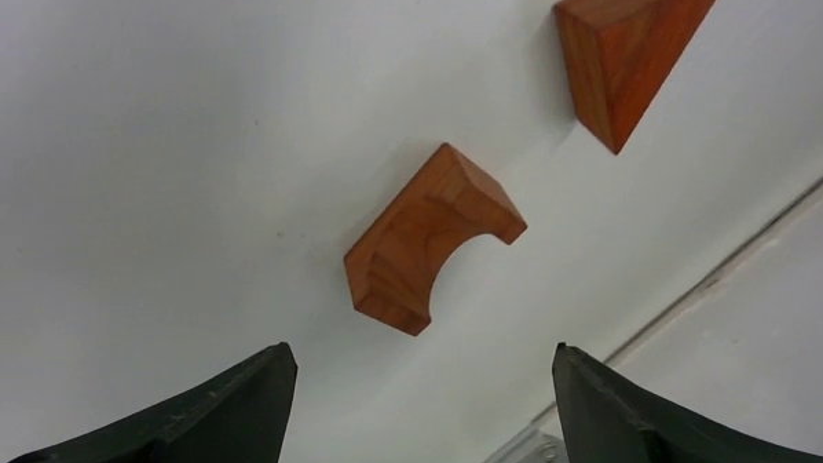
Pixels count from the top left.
**Question:** If the wedge is the target, which direction of camera turn would worsen the aim, left or right?
**Answer:** Left

**Question:** Suppose the arch block at pixel (431, 243) was accidentally set down in the wedge's spot. To return it, should it go left or right in this view?
**Answer:** Left

**Question:** If this photo were turned upside down, which would then appear lower in it: the arch block at pixel (431, 243) or the wedge?
**Answer:** The wedge

